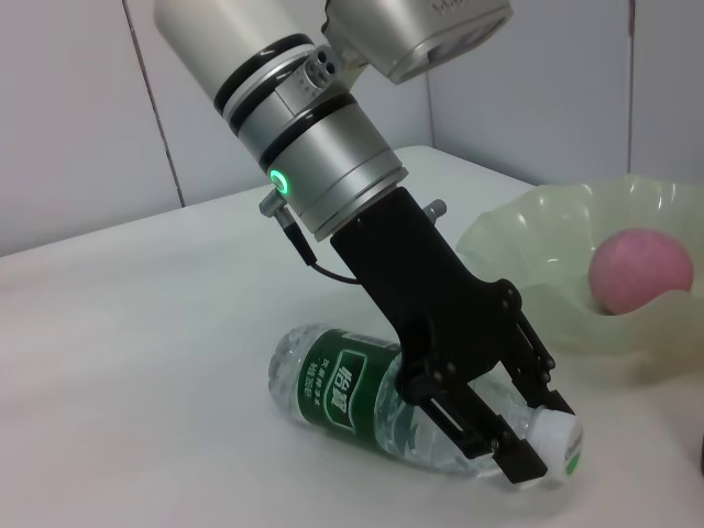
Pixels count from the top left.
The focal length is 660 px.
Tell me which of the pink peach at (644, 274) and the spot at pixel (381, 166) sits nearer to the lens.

spot at pixel (381, 166)

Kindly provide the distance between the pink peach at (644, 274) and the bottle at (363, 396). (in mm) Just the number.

206

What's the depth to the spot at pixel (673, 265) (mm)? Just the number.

435

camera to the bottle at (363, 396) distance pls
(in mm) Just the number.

366

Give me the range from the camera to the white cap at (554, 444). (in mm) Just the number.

314

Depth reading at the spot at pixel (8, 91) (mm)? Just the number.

735

